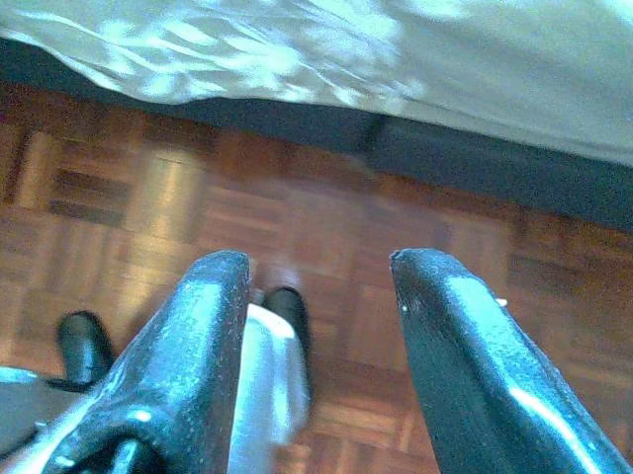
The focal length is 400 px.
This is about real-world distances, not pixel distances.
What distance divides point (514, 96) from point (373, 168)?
1.061 ft

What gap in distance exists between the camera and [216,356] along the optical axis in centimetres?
6.1

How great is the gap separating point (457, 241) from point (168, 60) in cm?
50.2

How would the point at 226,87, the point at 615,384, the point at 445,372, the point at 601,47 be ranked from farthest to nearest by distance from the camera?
the point at 615,384 > the point at 226,87 > the point at 601,47 > the point at 445,372

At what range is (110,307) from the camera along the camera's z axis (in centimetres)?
65.3

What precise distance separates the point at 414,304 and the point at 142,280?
0.653 meters

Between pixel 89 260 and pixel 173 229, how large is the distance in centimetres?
15.0

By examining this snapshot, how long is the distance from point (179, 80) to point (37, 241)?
18.65 inches

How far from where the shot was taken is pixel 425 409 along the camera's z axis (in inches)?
3.24

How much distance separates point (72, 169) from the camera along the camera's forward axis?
0.660 m

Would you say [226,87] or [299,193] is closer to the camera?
[226,87]

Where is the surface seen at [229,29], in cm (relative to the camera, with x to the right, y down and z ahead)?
(-6.9, -16.2, 31.0)

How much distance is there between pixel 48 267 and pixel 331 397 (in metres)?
0.519

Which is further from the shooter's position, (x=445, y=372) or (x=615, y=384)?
(x=615, y=384)

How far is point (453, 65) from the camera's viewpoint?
0.313 metres

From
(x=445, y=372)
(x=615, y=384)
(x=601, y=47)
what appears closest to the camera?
(x=445, y=372)

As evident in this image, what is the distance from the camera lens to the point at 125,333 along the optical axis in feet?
2.137

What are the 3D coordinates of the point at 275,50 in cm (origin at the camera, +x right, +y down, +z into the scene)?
(-3.5, -15.4, 32.9)

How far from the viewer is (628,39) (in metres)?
0.258

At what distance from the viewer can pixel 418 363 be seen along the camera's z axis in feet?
0.282

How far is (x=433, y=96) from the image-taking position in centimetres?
36.1

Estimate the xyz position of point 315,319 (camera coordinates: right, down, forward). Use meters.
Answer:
(-0.003, 0.142, 0.655)

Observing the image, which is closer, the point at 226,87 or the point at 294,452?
the point at 226,87
